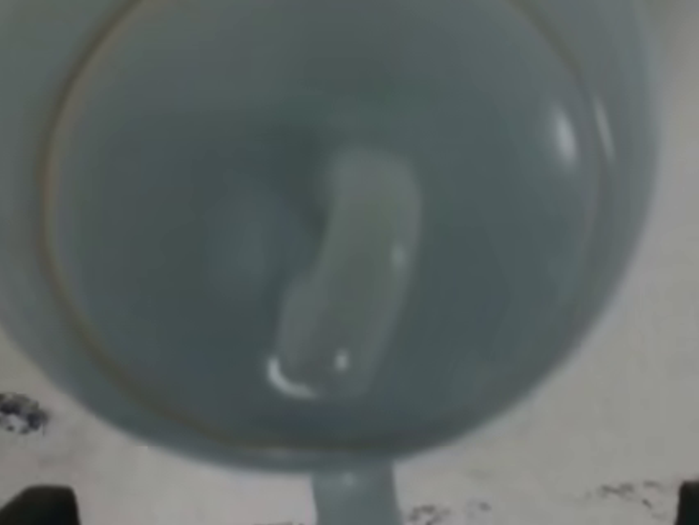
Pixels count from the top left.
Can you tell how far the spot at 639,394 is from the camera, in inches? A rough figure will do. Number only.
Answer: 7
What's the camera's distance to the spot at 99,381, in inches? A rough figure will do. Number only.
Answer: 7
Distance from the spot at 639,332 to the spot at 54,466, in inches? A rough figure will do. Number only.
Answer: 4
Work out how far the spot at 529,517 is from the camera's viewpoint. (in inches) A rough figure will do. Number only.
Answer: 8
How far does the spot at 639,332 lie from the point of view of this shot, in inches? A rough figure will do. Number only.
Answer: 7
